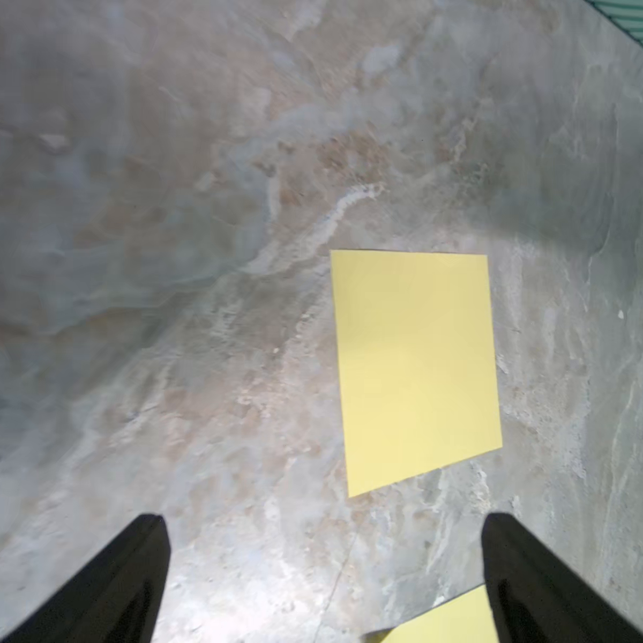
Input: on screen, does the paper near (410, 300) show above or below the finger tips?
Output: above
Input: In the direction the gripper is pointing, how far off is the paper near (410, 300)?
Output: 132 mm
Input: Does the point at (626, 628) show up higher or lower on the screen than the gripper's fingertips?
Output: lower
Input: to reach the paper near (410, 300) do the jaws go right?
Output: yes
